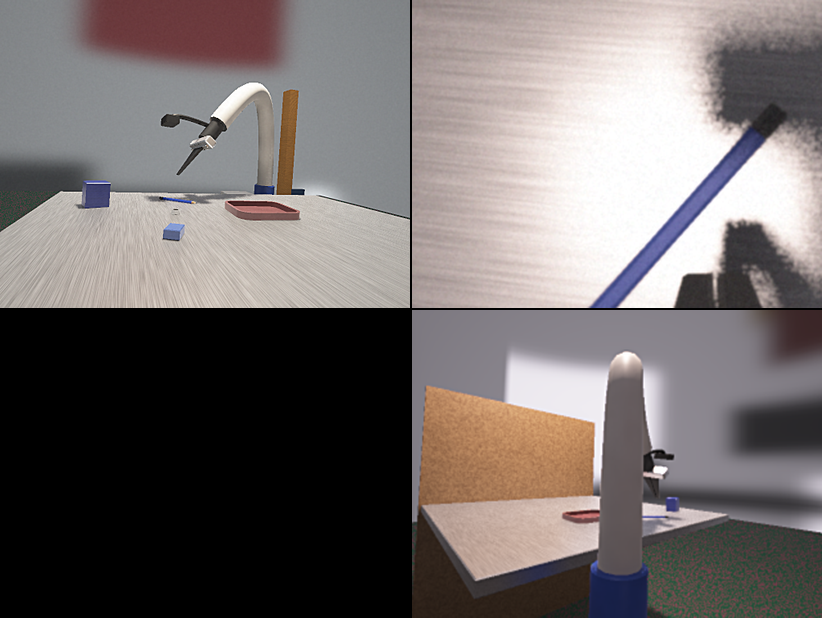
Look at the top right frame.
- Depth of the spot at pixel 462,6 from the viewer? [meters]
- 0.240 m.
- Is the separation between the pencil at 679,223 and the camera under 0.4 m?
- Yes.
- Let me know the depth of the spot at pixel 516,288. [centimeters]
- 23.7 cm.
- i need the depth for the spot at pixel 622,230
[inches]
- 9.0 in.
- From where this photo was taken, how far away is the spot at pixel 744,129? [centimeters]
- 21.8 cm.
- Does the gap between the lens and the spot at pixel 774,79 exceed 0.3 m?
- No.
